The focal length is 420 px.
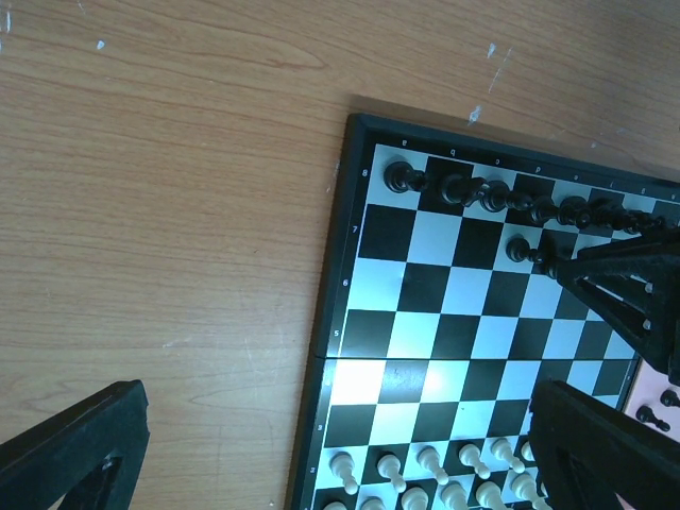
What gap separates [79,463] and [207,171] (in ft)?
0.561

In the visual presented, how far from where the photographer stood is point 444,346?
275 millimetres

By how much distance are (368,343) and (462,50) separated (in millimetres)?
185

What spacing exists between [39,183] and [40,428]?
173 millimetres

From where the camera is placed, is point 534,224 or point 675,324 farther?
point 534,224

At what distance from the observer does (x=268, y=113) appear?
0.726ft

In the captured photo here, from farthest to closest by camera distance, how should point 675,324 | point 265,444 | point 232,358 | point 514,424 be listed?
point 514,424 → point 265,444 → point 232,358 → point 675,324

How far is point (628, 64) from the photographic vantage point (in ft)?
0.919

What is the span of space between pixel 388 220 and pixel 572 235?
0.138m

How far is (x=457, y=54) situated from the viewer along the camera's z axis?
0.799 feet

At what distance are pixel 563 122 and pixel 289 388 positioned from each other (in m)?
0.253

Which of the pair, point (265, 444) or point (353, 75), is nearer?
point (353, 75)

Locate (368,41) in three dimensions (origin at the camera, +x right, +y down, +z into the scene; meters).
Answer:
(0.018, -0.118, 0.227)

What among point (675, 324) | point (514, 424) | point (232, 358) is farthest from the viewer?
point (514, 424)

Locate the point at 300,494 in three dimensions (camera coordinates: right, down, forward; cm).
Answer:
(-2.4, 15.7, 27.3)

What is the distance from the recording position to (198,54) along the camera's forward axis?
0.671 feet

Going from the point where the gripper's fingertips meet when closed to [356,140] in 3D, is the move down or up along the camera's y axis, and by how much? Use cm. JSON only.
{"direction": "up", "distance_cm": 9.7}

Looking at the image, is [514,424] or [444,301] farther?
[514,424]

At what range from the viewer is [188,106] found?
8.25 inches

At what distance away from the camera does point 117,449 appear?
0.083 m

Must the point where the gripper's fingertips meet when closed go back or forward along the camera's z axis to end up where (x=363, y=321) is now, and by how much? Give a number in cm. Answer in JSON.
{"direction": "forward", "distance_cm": 15.7}

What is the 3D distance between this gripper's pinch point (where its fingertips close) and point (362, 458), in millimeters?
210

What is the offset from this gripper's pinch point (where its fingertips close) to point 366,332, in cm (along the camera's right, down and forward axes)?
(1.8, 1.1, 16.0)

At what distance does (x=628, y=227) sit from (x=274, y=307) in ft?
0.773

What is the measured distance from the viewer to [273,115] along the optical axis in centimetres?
22.2

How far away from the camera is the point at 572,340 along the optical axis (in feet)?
1.011

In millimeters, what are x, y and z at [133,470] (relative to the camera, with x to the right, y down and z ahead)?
(-44, 46, 89)
